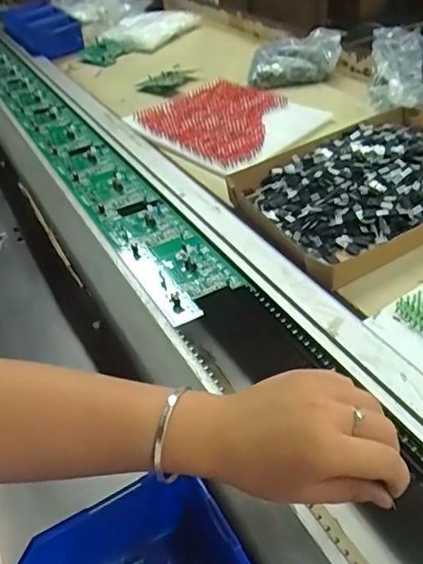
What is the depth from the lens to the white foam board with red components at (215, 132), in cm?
85.0
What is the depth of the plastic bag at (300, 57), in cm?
95.1
